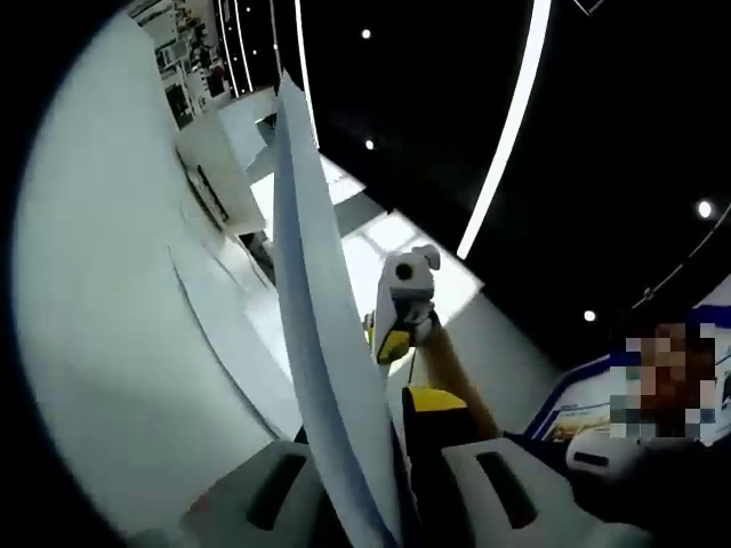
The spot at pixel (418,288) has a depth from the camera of 318 millimetres.
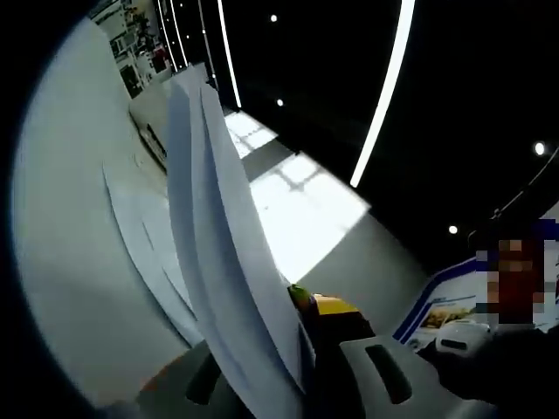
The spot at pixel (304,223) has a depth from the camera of 2729 millimetres.
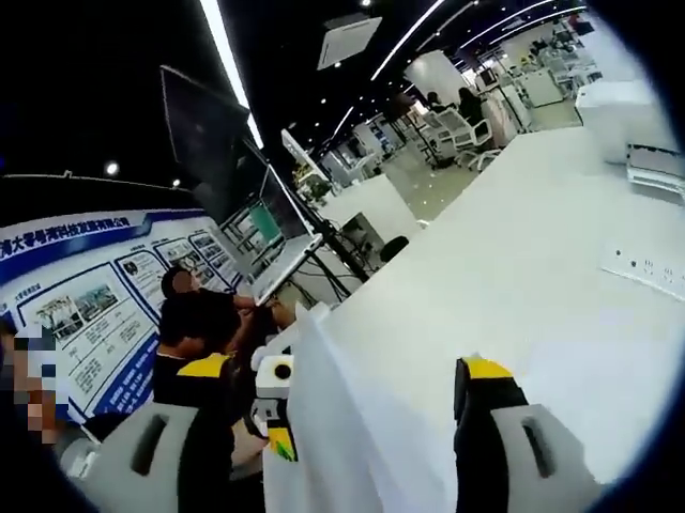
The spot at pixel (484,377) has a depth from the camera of 76 millimetres.
